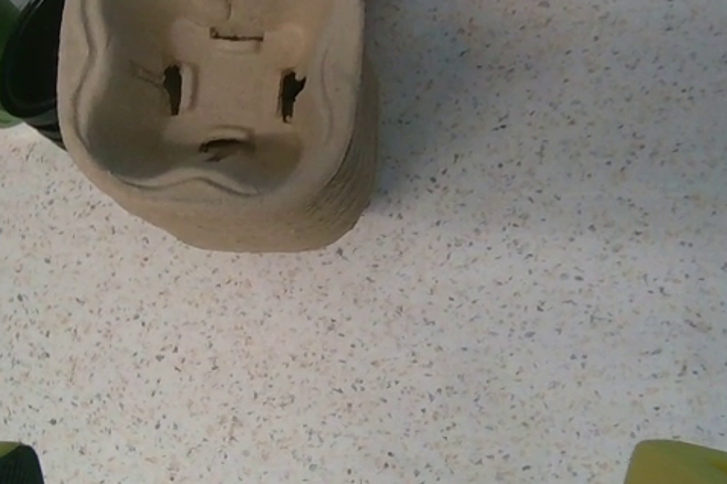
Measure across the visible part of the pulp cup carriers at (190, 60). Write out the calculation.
Real span ≈ 10.8 cm
Edge pixels: (59, 56), (368, 67)
Span in pixels = √((368 - 59)² + (67 - 56)²) = 309 px
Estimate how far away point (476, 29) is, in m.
0.310
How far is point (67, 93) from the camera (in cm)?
20.7
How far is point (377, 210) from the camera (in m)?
0.302
